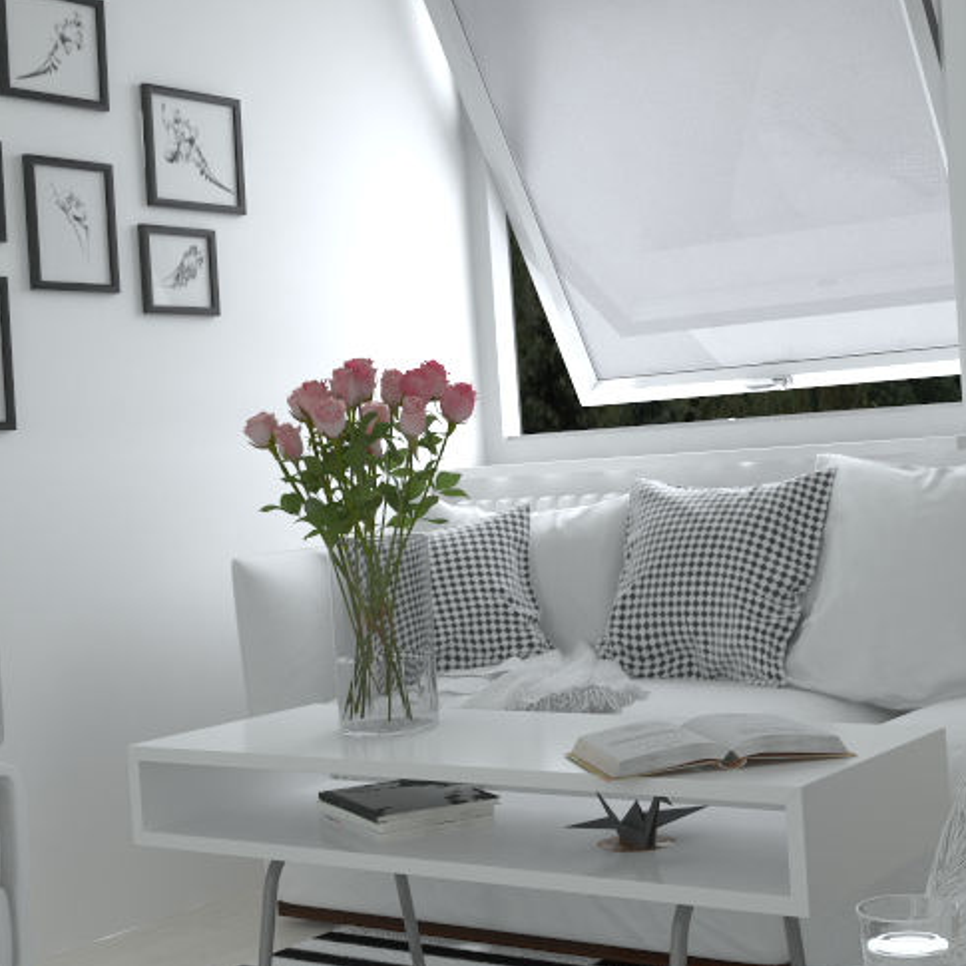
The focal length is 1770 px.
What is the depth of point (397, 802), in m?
2.783
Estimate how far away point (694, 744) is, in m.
2.378
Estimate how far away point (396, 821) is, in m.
2.781
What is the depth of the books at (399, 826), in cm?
278.4
